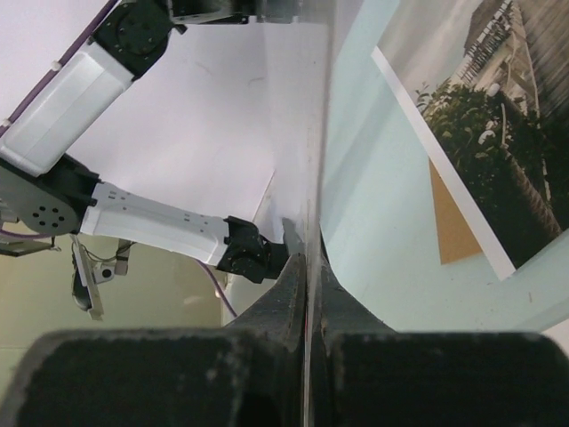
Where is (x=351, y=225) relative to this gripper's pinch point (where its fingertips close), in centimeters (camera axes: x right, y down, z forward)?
(8.6, -0.1, 38.7)

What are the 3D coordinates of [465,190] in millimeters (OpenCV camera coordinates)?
(168, -21, 343)

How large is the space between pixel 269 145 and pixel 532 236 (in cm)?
66.4

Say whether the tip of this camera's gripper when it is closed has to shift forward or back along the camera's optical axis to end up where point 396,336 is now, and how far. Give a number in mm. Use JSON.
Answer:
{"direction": "back", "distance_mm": 115}

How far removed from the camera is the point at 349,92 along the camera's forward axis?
61.1 cm

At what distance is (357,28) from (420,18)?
0.602 feet

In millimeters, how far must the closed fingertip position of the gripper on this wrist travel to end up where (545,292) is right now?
212

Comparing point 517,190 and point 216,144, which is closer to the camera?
point 517,190

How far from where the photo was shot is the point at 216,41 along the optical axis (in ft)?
2.295

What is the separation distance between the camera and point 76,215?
51.0 cm

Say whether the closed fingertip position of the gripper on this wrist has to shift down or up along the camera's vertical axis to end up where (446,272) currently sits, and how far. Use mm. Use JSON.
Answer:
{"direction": "down", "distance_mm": 38}

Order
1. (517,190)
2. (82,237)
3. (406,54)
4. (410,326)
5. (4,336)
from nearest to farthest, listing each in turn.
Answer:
(517,190) < (410,326) < (406,54) < (82,237) < (4,336)

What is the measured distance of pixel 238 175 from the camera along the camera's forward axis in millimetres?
926

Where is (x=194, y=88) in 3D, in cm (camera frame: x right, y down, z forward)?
(-17.4, -24.3, 75.8)

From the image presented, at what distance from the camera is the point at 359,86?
58.2 centimetres

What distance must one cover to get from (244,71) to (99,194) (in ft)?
1.220

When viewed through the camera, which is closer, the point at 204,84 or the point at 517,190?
the point at 517,190

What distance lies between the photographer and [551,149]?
0.269 m

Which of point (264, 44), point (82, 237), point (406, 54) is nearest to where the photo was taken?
point (406, 54)

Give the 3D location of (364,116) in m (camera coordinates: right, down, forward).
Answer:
(0.117, -0.143, 0.555)

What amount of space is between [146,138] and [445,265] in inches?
26.57

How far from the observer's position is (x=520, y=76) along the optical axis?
306mm

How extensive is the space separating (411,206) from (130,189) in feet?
2.303

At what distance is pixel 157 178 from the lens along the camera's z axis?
35.38 inches

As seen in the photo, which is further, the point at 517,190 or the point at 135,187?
the point at 135,187

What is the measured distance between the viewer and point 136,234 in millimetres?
554

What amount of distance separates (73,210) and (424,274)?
1.421 feet
